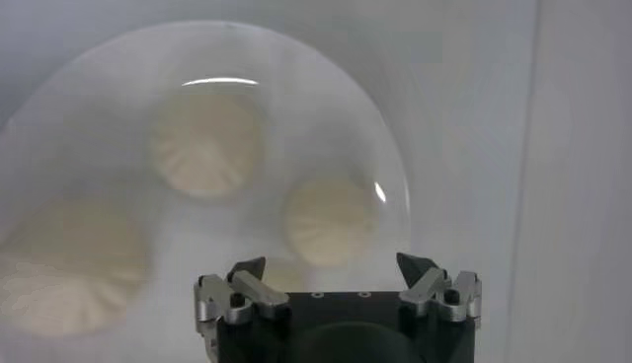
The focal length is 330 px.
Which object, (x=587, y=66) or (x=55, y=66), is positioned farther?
(x=587, y=66)

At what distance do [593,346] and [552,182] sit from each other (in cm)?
25.3

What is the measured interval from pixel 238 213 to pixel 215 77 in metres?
0.108

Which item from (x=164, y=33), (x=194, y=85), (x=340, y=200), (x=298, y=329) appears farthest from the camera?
(x=340, y=200)

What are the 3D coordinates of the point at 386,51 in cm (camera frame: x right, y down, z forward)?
(6.8, -13.5, 32.3)

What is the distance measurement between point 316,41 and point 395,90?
0.307 feet

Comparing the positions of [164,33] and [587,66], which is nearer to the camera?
[164,33]

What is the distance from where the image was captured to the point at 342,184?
29.9 cm

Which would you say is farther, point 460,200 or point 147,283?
point 460,200

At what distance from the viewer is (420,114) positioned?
34.2cm

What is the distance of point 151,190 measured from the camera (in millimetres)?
240

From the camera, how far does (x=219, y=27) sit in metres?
0.230

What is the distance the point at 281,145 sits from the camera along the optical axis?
0.278 meters

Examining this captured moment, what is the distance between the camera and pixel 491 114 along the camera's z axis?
15.12 inches

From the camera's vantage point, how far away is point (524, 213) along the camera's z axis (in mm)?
409

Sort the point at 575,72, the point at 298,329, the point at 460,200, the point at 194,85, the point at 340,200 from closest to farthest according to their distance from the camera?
the point at 298,329, the point at 194,85, the point at 340,200, the point at 460,200, the point at 575,72

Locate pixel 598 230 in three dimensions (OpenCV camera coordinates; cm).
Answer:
(40.1, 6.1, 46.1)

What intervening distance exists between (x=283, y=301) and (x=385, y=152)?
0.186 m

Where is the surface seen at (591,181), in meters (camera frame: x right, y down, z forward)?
(0.379, -0.008, 0.447)

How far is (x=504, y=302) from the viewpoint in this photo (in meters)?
0.407

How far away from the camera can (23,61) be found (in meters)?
0.211

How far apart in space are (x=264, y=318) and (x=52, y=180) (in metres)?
0.172

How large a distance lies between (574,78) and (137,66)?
50.3 centimetres
